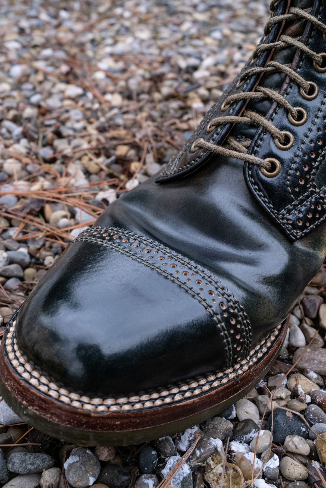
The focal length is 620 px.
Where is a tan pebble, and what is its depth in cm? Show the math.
Pixel: (302, 383)
Opposite edges: (287, 380), (319, 388)
Size in the image = sqrt((319 - 287)^2 + (388 - 380)^2) = 33 px
Actual size ≈ 1.6 cm
Depth = focal length * actual size / size in the image = 620 * 1.6 / 33 = 30.1 cm
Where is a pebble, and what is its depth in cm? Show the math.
Pixel: (29, 462)
Opposite edges: (7, 463), (53, 461)
Size in the image = sqrt((53 - 7)^2 + (463 - 461)^2) = 46 px
Actual size ≈ 1.9 cm
Depth = focal length * actual size / size in the image = 620 * 1.9 / 46 = 25.6 cm
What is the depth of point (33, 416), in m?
0.235
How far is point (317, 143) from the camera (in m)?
0.274
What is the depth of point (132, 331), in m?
0.232
